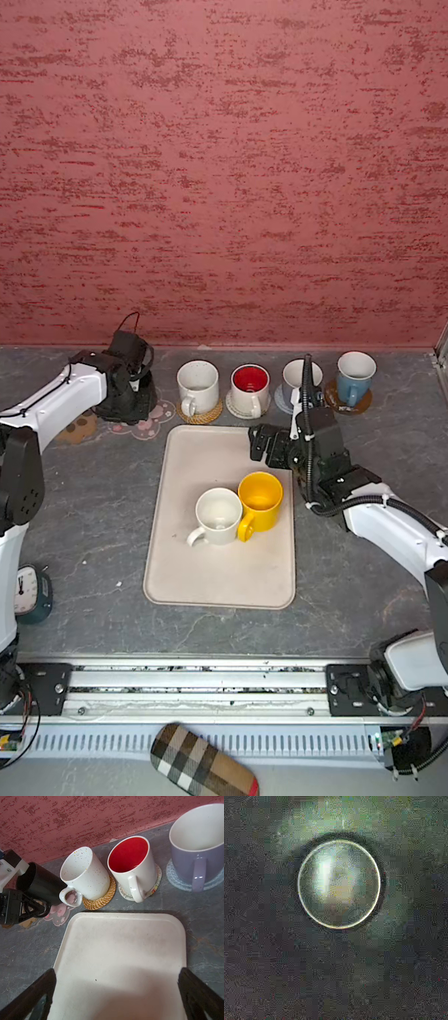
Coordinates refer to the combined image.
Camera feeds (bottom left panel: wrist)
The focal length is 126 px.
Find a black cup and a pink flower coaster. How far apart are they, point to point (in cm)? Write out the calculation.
Black cup: at (42, 887), depth ≈ 31.2 cm
Pink flower coaster: at (59, 912), depth ≈ 38.6 cm
Difference across the image ≈ 6.3 cm
Depth difference = 38.6 - 31.2 = 7.4 cm
Total distance = sqrt(difference across the image^2 + depth difference^2) = sqrt(6.3^2 + 7.4^2) = 9.7 cm
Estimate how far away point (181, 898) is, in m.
0.244
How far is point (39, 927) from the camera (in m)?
0.402
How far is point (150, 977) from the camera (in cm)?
20.9
